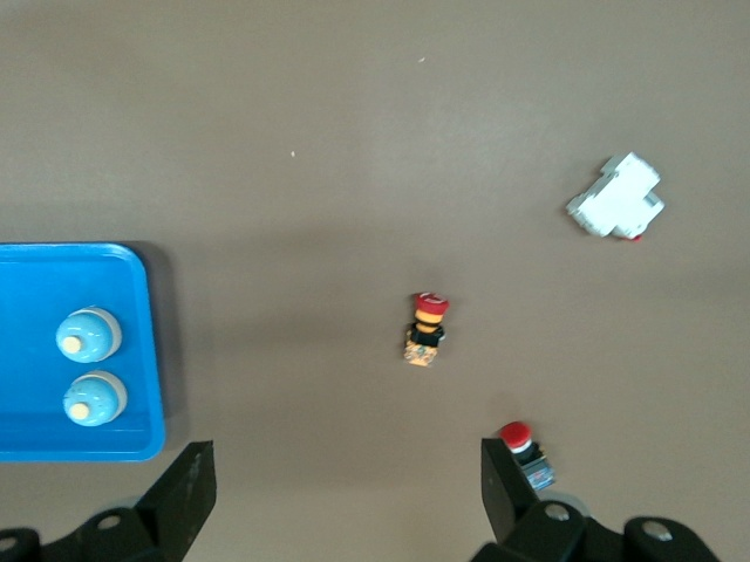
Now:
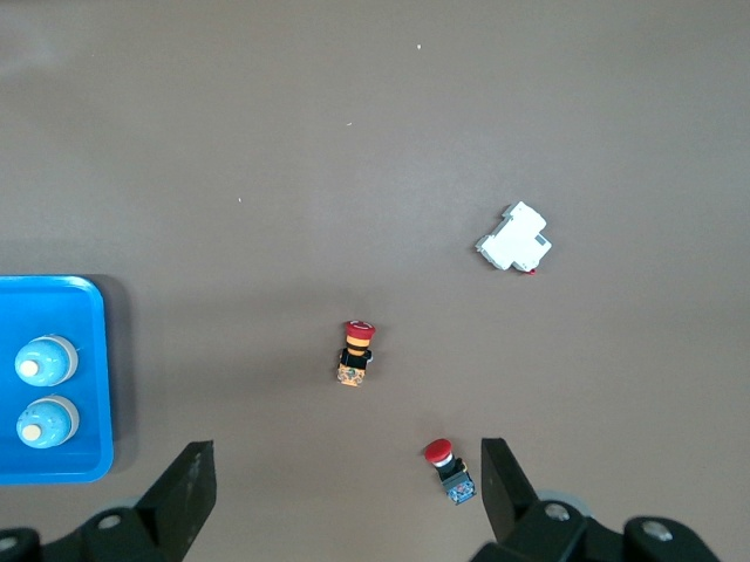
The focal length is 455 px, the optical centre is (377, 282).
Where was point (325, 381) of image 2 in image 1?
[390, 359]
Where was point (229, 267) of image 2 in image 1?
[282, 232]
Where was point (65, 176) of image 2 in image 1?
[94, 128]
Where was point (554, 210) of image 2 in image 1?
[666, 163]
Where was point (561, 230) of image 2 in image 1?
[675, 187]
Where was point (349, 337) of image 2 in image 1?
[419, 312]
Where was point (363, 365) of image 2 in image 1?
[435, 343]
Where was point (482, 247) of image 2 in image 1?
[578, 209]
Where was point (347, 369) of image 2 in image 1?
[416, 347]
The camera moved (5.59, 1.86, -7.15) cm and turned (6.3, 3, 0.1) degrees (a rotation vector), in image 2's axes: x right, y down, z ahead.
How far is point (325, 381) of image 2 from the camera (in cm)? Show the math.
Same point in image 1: (390, 359)
Lens distortion: small
Corrected for the turn = (390, 359) rotated by (-6.3, -3, -0.1) degrees = (366, 412)
Disparity in x = 366 - 325 = 41 px
Pixels from centre = 366 - 377 = -11 px
Depth = (focal length * move right - pixels from centre * move ahead) / disparity = (455 * 5.59 - (-11) * (-7.15)) / 41 = (2543.45 - 78.65) / 41 = 2464.8 / 41 = 60.1 cm
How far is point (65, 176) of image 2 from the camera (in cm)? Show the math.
Same point in image 1: (94, 128)
Lens distortion: small
Corrected for the turn = (94, 128) rotated by (-6.3, -3, -0.1) degrees = (69, 178)
Disparity in x = 69 - 65 = 4 px, too small to triangulate
Estimated depth ≈ 56.2 cm
